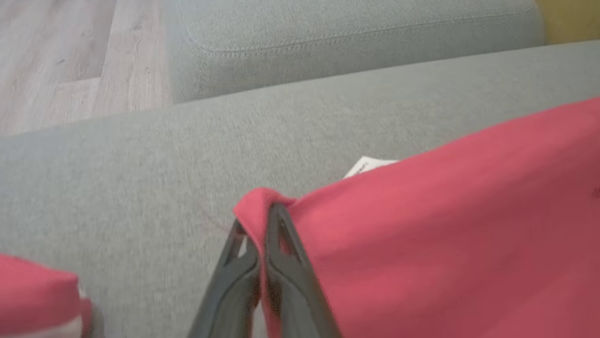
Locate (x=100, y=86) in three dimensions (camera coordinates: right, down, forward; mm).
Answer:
(-593, -249, 931)

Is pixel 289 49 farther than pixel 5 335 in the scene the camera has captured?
Yes

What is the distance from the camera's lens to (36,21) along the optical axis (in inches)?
49.35

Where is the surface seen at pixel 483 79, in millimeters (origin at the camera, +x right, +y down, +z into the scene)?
(147, -72, 286)

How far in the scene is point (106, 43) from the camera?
1122mm

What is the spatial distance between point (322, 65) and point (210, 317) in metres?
0.405

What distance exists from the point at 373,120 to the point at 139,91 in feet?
2.866

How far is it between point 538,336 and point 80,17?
65.53 inches

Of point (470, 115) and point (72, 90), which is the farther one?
point (72, 90)

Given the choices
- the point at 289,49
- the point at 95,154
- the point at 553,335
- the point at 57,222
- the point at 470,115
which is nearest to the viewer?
the point at 553,335

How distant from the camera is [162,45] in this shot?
3.621 feet

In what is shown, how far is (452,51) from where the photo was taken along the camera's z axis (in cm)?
47.7

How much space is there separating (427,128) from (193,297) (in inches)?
7.16

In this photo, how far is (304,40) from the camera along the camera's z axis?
0.421 metres

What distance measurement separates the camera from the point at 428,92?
0.888 feet

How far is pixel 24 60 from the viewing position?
1.033m

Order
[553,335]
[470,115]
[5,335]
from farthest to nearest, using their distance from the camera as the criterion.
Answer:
1. [470,115]
2. [553,335]
3. [5,335]

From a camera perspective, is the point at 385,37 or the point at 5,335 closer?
the point at 5,335

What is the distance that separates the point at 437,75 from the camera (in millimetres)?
294

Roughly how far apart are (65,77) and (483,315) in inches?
47.46

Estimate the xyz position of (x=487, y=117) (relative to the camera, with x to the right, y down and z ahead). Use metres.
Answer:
(0.128, -0.035, 0.242)

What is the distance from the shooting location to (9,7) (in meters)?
1.361

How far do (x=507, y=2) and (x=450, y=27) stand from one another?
109 millimetres
